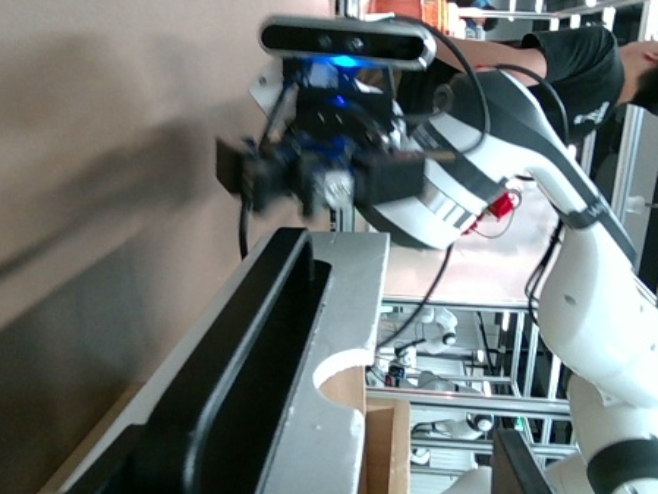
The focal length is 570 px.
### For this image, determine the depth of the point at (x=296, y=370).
Around 21.0 cm.

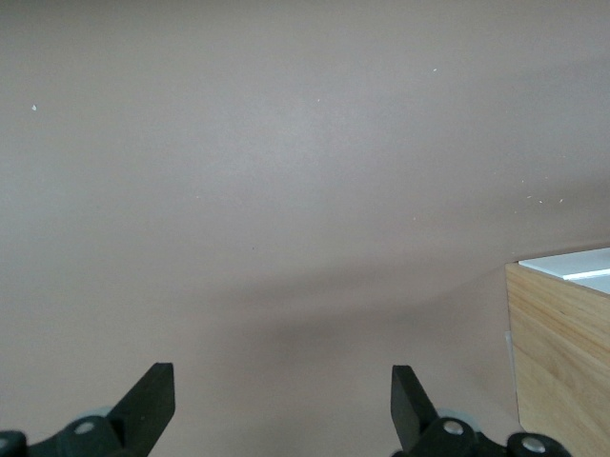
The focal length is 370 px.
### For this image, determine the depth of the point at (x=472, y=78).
Around 51.3 cm.

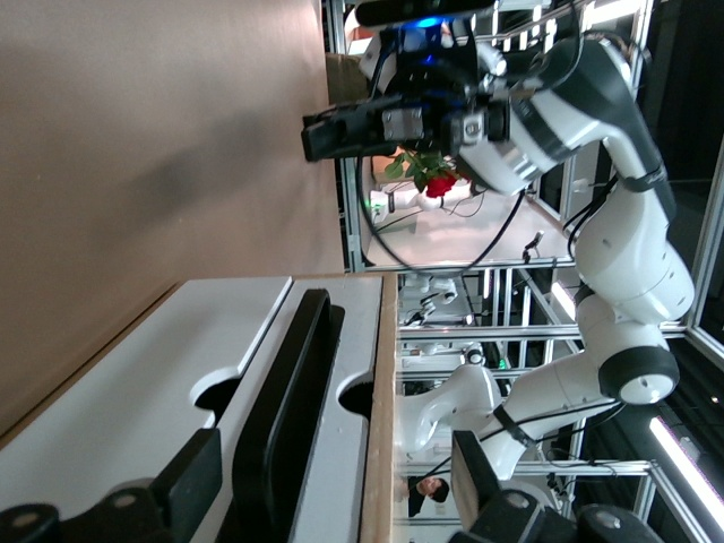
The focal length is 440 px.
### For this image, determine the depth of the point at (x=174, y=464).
Around 12.5 cm.

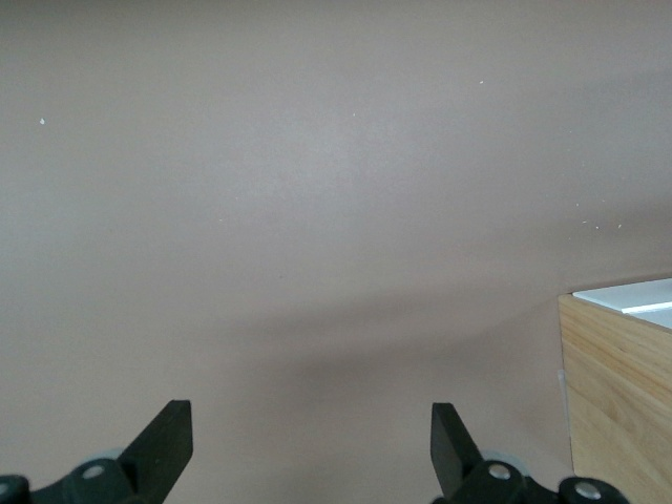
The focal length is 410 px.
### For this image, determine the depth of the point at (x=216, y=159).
Around 52.7 cm.

